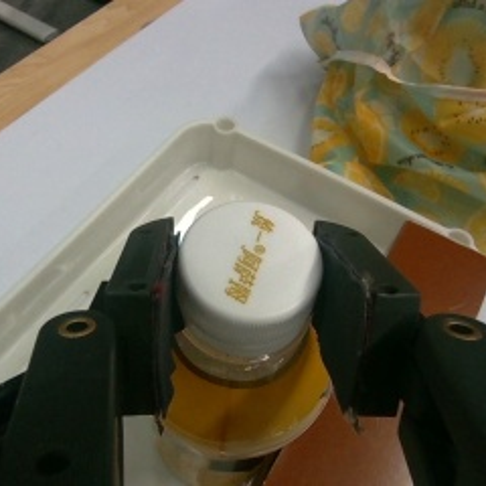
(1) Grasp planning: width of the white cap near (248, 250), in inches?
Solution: Maybe 1.1in.
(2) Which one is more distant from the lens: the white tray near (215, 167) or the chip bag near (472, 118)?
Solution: The white tray, by depth.
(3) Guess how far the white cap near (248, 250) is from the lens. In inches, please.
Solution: About 3.7in.
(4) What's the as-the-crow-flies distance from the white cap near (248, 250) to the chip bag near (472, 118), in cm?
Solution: It comes to 21.8cm.
